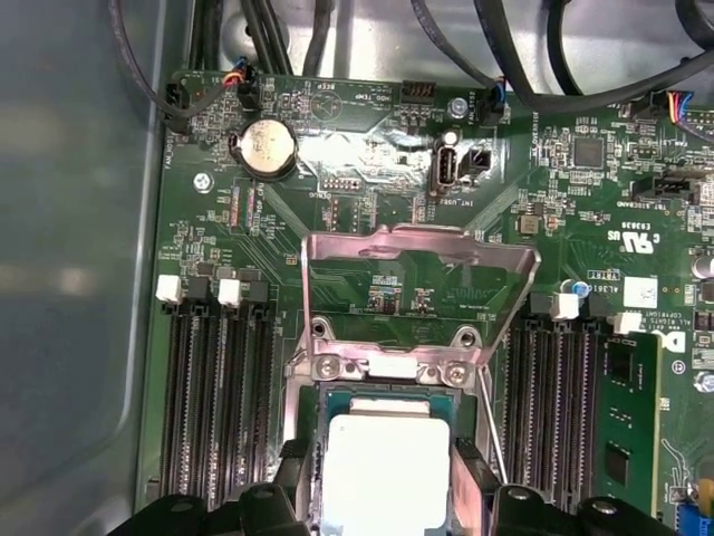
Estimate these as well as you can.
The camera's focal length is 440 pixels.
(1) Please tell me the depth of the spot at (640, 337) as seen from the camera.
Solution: Approx. 14.2 centimetres.
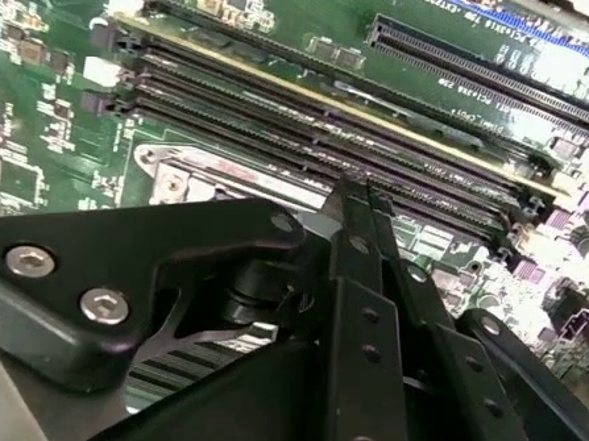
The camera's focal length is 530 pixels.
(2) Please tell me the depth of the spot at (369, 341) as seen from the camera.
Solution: Approx. 8.3 centimetres.
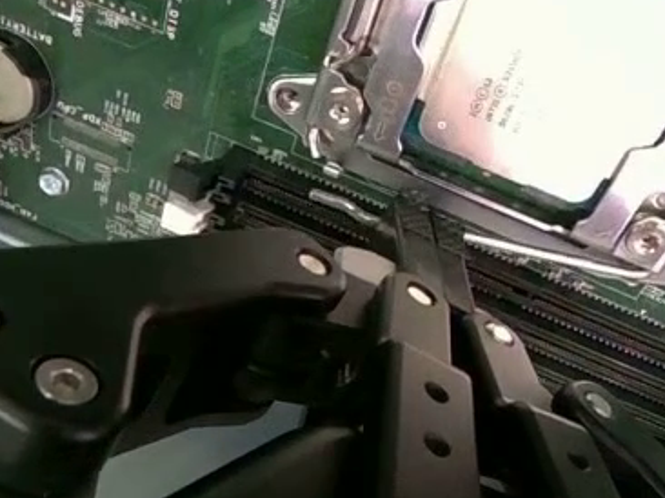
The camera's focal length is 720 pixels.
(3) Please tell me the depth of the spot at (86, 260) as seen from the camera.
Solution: Approx. 8.8 centimetres.
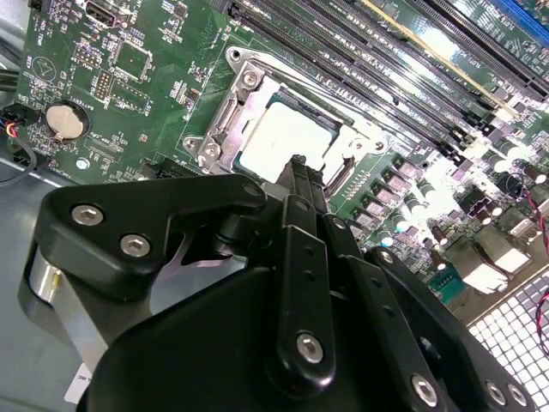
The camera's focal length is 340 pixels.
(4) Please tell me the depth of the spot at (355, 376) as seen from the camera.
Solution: Approx. 7.0 centimetres.
